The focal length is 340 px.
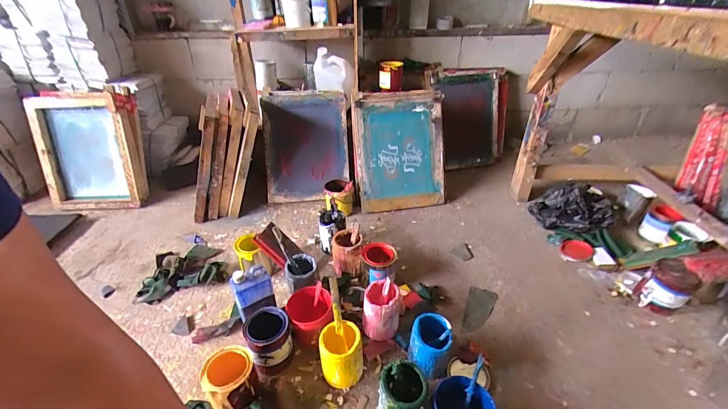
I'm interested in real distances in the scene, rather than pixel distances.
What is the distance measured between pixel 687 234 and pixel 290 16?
1592 mm

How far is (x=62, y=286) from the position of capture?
0.870 ft

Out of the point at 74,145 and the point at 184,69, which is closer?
the point at 74,145

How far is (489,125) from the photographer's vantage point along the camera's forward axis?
1716 millimetres

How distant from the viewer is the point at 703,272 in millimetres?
880

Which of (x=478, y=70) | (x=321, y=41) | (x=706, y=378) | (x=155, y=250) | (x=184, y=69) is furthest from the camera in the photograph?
(x=478, y=70)

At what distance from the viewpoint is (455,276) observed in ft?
3.682

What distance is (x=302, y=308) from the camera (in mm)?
939

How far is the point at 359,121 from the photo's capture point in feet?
4.411

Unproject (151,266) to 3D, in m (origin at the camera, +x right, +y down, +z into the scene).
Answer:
(-0.707, 0.207, 1.115)

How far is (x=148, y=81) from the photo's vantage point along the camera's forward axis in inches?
56.65

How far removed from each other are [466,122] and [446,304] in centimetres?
104.2

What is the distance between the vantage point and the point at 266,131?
137.8 centimetres

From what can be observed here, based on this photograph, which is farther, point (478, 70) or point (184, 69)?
point (478, 70)

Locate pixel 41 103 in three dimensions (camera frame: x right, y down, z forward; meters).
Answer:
(-1.173, -0.368, 1.221)

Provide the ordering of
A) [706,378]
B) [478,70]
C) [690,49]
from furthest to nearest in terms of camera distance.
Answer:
[478,70] > [706,378] > [690,49]

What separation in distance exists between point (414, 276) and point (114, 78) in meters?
1.444

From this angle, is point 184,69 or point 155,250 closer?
point 155,250

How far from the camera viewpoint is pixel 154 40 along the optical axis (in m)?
1.403

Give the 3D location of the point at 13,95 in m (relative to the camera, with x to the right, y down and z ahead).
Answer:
(-1.243, -0.388, 1.192)

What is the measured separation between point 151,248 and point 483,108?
5.137ft

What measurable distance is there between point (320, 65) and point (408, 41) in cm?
48.7

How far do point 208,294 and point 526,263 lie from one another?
1.052 metres
